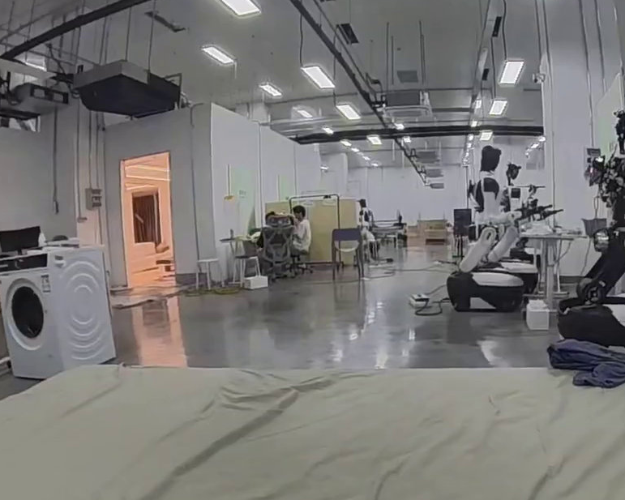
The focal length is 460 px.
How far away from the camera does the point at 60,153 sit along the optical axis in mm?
7593

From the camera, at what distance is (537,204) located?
4097 mm

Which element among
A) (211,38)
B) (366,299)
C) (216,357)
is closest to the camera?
(216,357)

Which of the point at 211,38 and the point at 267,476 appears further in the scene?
the point at 211,38

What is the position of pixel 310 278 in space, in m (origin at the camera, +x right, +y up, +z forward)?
(-0.029, -0.438, 7.236)

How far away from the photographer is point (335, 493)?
0.575m

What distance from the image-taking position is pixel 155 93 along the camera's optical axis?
7233 millimetres

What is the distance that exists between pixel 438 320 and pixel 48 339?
10.335ft

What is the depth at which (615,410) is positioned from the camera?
0.722 metres

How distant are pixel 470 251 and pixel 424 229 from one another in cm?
315.2

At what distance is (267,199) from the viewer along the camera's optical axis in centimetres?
796.8

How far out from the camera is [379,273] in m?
7.023

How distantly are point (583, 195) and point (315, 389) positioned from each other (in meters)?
5.779

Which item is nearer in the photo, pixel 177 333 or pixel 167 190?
pixel 177 333

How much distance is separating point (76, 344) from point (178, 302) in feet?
11.451

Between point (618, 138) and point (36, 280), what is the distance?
12.297 ft

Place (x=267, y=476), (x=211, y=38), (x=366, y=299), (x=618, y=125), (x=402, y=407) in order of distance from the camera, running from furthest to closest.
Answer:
(x=211, y=38) > (x=366, y=299) > (x=618, y=125) > (x=402, y=407) > (x=267, y=476)

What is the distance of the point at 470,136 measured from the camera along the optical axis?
296.18 inches

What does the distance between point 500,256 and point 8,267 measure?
4.210 meters

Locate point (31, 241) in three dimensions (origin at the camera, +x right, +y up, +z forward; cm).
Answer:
(-479.2, 30.8, 706.2)

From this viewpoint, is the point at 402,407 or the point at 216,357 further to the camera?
the point at 216,357

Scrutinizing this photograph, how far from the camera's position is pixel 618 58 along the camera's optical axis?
203.53 inches

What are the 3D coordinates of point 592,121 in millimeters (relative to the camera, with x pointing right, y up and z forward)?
(3686, 1903, 5396)
